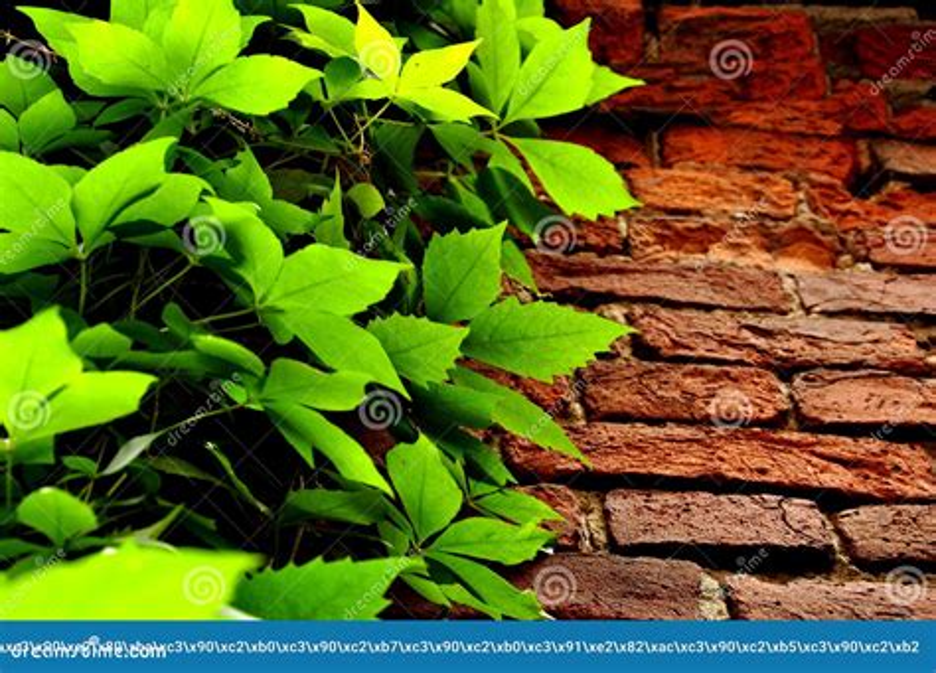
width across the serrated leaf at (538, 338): 5 centimeters
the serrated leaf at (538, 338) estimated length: 11 centimeters
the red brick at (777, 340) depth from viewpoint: 147 centimeters
